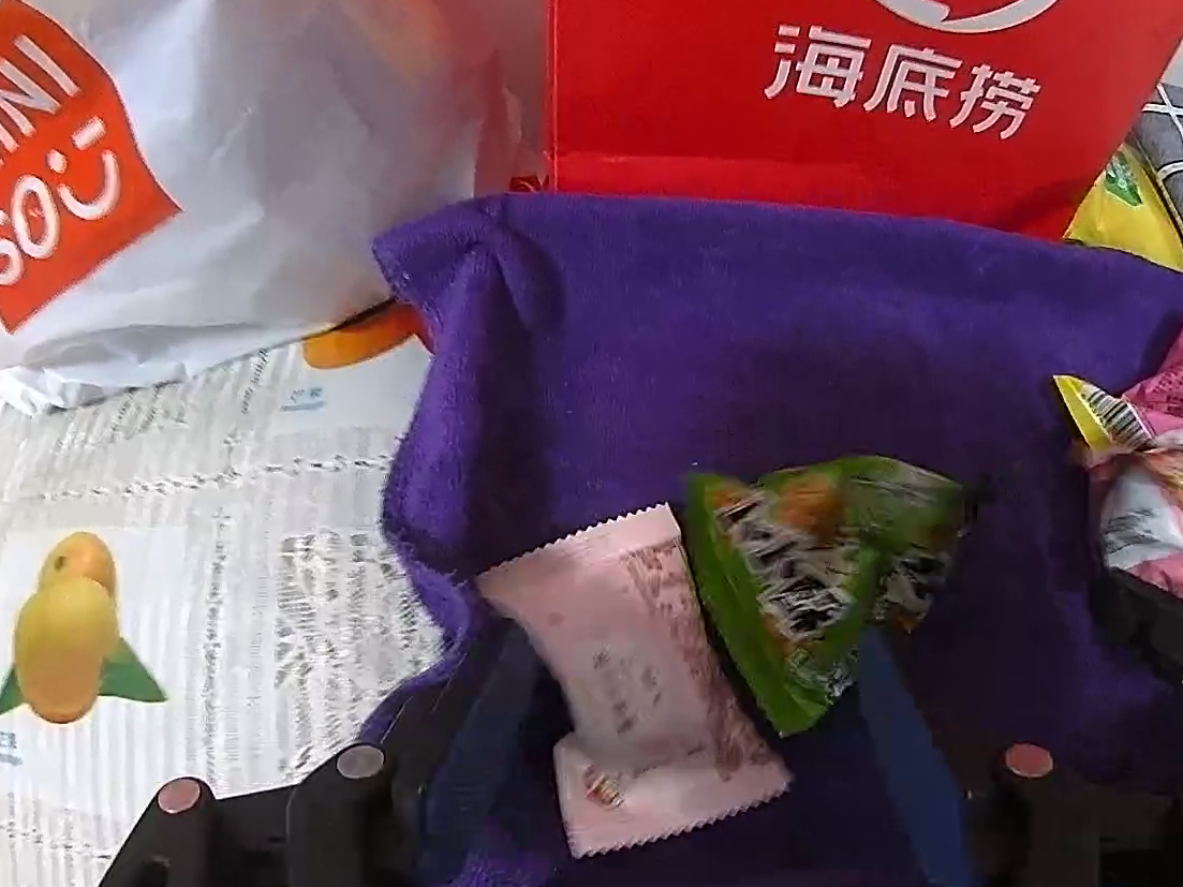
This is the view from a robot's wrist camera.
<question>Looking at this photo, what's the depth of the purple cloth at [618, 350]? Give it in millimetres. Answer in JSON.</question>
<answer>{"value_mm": 207}</answer>
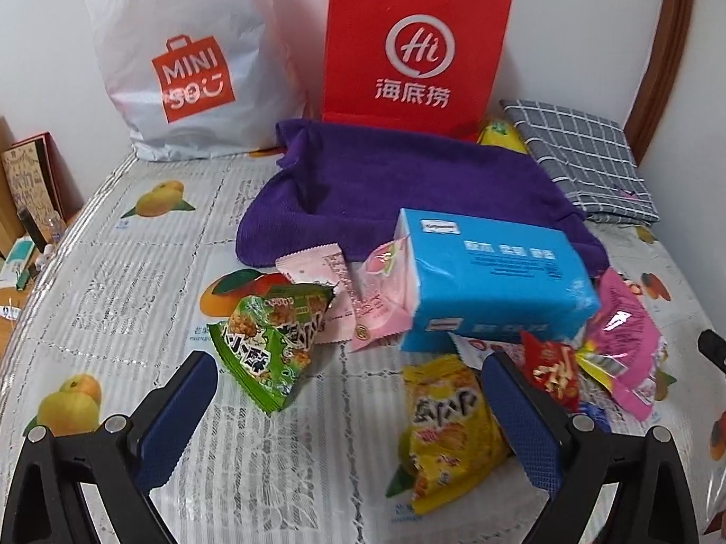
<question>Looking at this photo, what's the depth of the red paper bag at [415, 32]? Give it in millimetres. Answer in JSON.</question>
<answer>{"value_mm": 305}</answer>
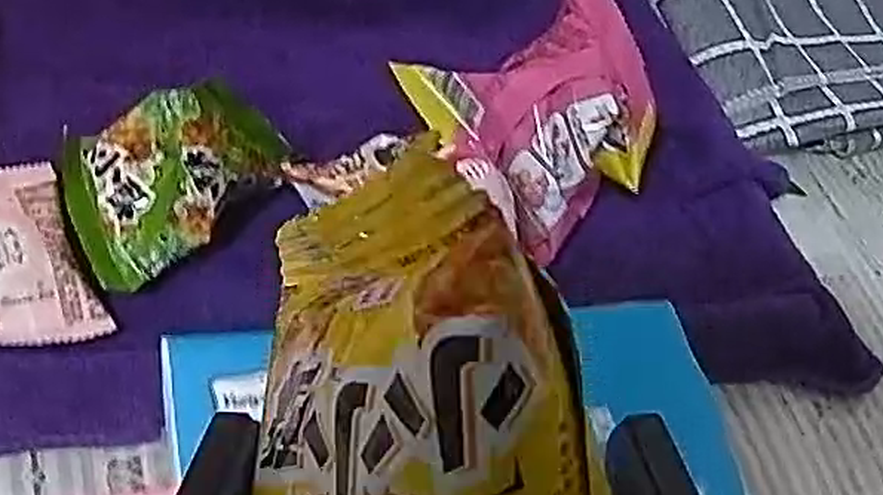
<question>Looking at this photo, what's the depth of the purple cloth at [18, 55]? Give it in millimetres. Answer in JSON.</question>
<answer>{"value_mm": 357}</answer>
